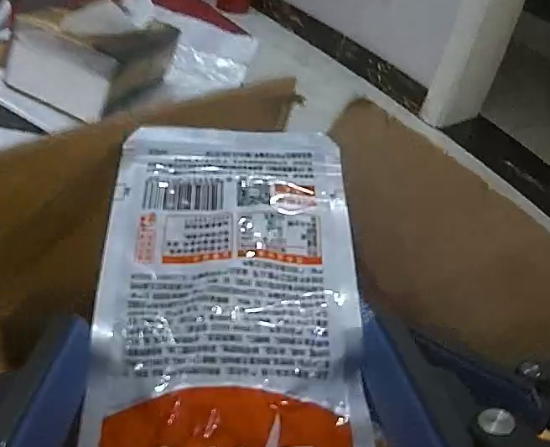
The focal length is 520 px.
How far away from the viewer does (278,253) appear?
13.8 cm

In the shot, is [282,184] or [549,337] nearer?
[282,184]

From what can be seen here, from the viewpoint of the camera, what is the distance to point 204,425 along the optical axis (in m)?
0.109

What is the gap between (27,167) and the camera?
13.6 cm

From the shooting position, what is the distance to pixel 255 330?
0.407 feet

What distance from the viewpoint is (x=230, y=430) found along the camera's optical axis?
10.9 centimetres

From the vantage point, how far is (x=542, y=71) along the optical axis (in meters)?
2.392

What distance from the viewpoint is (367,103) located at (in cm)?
23.1

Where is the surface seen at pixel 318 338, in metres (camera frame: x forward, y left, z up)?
(0.125, -0.011, -0.028)

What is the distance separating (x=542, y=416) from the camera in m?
0.135

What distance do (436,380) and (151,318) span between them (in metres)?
0.069

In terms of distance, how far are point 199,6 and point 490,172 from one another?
4.400ft

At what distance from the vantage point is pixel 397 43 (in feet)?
5.269

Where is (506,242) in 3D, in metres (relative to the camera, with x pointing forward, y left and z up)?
(0.196, -0.095, -0.009)

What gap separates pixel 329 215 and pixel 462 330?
0.092 m

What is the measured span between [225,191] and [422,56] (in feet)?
5.190

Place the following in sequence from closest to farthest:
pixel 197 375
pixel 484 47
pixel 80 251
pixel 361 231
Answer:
pixel 197 375 < pixel 80 251 < pixel 361 231 < pixel 484 47

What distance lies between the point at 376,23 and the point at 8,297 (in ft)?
5.549

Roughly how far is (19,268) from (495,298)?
180 millimetres

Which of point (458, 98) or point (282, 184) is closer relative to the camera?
point (282, 184)

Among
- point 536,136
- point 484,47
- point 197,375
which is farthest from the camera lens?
point 536,136

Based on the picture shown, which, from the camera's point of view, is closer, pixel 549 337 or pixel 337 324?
pixel 337 324

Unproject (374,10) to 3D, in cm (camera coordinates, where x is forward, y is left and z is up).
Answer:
(162.1, -35.0, 71.6)
